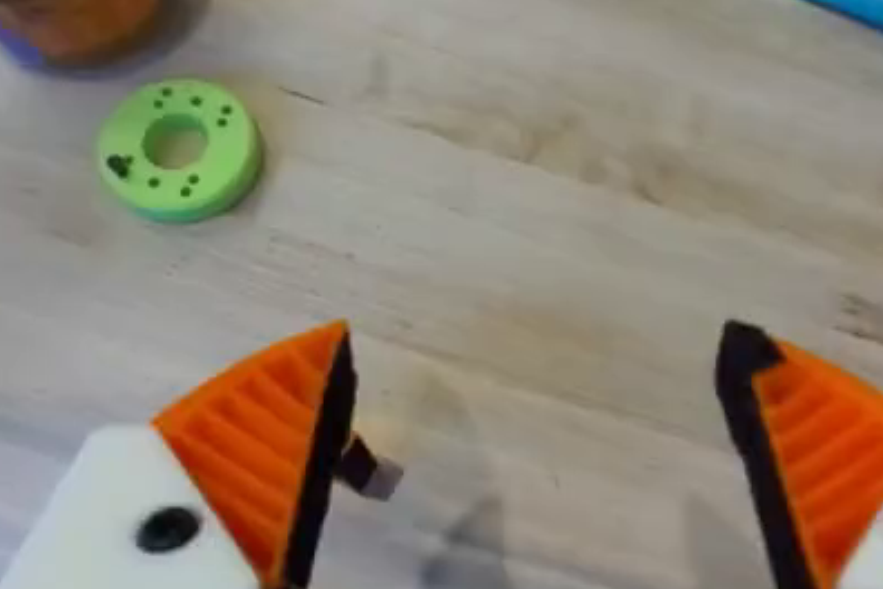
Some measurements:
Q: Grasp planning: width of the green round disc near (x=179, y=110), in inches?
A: Maybe 3.6in.
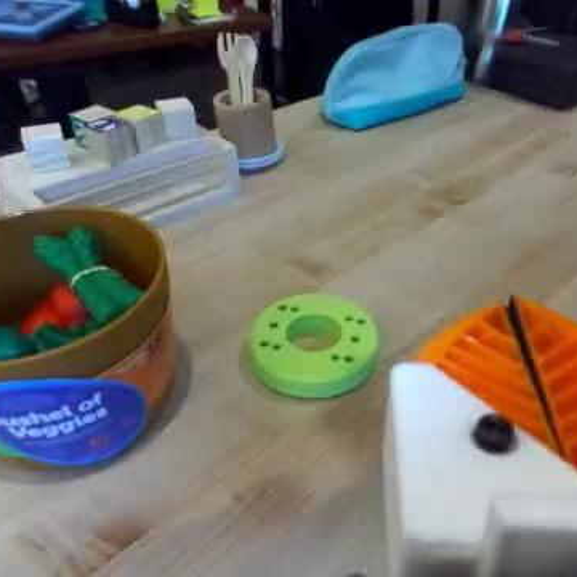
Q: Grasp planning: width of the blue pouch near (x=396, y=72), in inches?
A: Maybe 3.8in.
